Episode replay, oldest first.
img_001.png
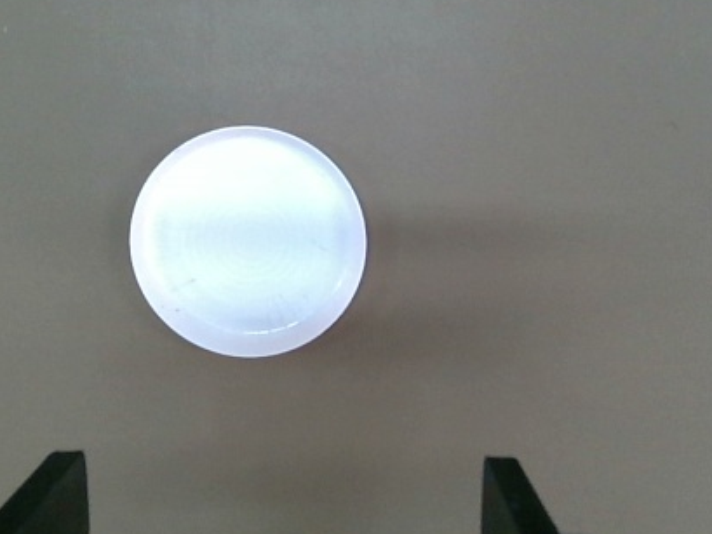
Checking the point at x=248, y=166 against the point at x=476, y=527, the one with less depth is the point at x=248, y=166.
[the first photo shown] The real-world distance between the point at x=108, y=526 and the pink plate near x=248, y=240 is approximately 28.4 centimetres.
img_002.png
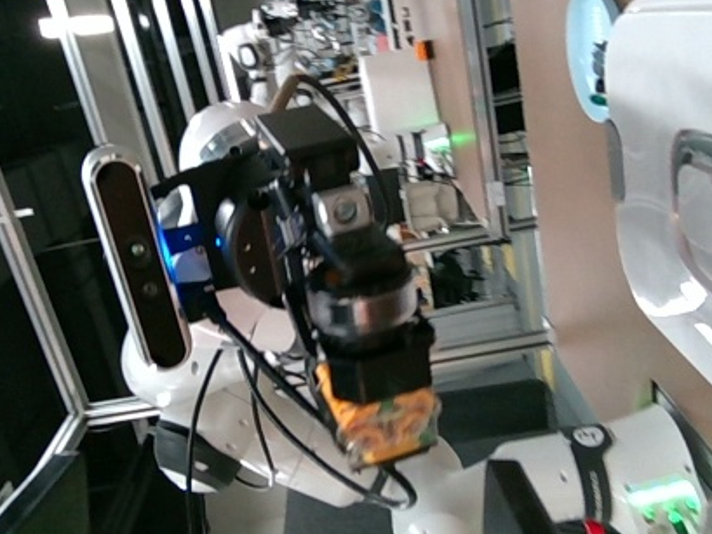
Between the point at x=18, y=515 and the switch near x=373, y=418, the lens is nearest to the point at x=18, y=515.
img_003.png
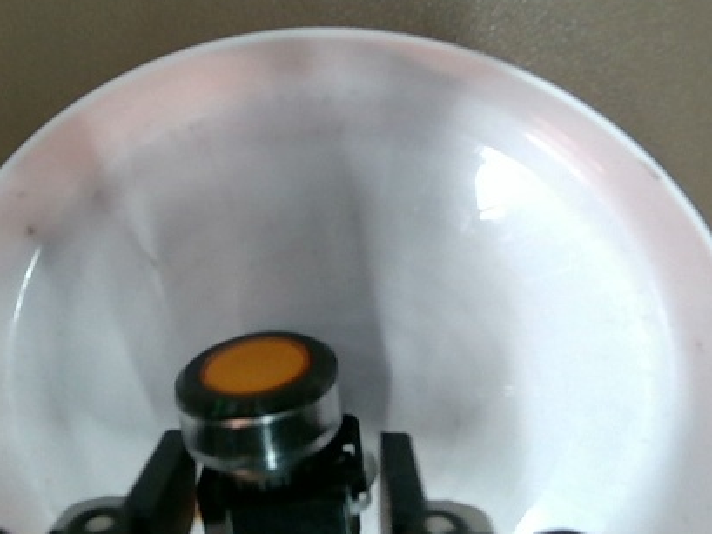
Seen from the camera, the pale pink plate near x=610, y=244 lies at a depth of 14.4 centimetres.
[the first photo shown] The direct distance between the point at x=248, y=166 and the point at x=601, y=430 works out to 37.4 centimetres.
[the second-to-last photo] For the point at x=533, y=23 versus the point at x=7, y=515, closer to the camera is the point at x=7, y=515.
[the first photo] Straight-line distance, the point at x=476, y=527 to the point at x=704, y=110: 39.9 centimetres.
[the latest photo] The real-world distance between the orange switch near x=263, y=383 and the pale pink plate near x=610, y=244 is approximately 7.8 centimetres.
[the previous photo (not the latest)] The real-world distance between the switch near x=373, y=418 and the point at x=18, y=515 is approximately 12.0 centimetres.
